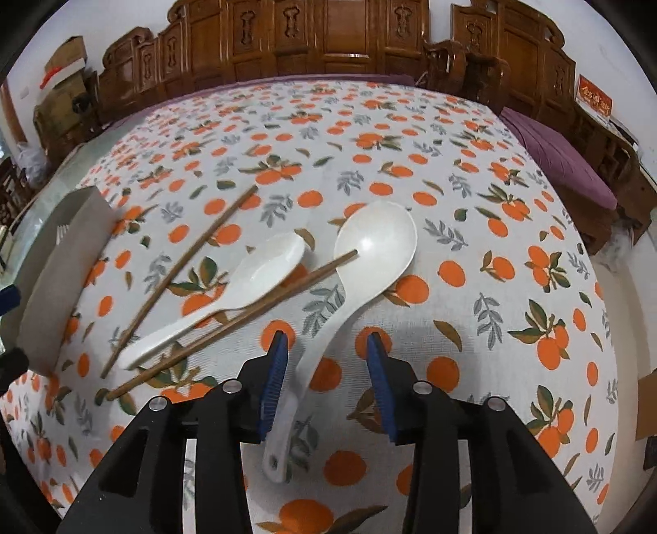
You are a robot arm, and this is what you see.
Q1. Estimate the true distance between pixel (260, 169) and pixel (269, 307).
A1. 154mm.

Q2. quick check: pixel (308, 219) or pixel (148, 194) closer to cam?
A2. Pixel (308, 219).

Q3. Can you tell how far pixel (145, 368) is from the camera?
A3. 129mm.

